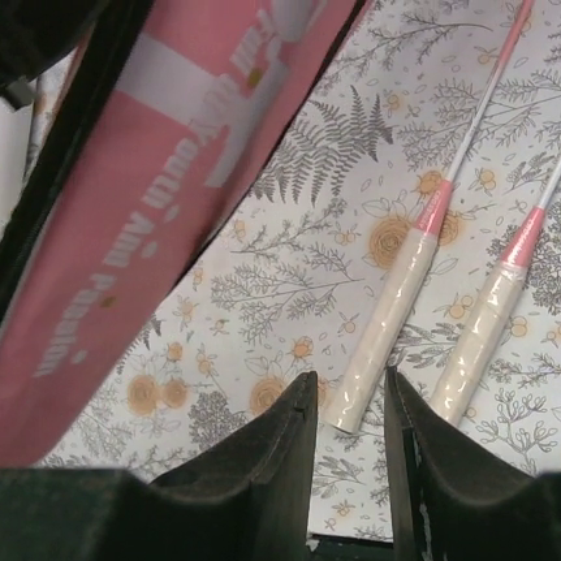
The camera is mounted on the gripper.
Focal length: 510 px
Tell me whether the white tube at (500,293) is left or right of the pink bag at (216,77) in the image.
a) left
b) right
b

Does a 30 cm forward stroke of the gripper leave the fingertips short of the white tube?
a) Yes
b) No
b

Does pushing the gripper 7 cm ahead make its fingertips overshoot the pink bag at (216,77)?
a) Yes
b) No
b

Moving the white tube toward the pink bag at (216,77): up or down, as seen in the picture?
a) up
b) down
a

